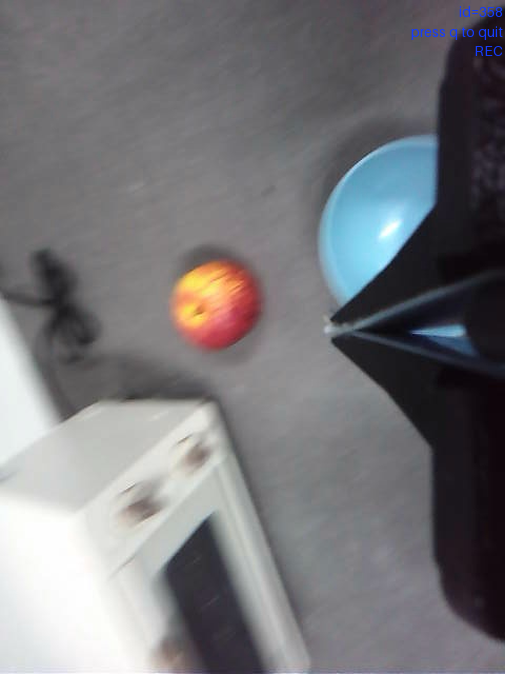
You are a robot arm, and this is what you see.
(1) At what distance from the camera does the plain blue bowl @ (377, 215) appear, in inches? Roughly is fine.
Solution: 13
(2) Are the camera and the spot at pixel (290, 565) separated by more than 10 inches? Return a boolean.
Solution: True
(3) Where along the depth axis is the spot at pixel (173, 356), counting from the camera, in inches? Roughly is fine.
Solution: 21
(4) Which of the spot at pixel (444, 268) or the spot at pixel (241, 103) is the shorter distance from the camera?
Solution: spot at pixel (444, 268)
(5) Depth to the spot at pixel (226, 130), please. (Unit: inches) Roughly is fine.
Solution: 15
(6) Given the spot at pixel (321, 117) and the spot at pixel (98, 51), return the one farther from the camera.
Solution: spot at pixel (98, 51)
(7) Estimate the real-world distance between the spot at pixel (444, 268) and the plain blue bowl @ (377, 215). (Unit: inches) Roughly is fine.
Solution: 11
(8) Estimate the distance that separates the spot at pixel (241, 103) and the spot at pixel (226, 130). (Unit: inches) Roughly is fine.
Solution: 1
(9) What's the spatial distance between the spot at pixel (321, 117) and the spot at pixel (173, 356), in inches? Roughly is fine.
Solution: 12
